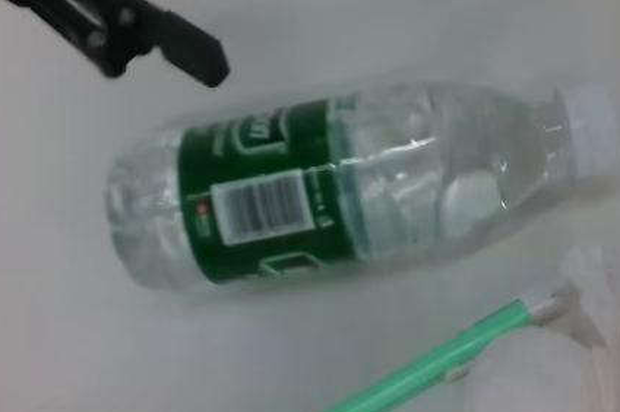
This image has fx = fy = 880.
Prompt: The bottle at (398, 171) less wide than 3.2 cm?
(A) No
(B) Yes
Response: A

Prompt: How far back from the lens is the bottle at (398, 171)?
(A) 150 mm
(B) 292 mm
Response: B

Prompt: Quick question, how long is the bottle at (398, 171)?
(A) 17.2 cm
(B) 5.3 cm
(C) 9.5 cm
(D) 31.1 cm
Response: A

